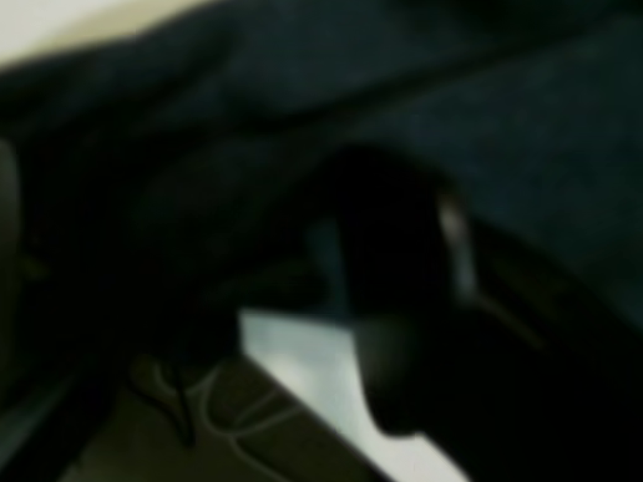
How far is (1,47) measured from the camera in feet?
0.427

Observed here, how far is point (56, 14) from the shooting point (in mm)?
132

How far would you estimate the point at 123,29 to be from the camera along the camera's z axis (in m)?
0.131

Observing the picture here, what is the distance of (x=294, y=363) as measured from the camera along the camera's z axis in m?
0.133
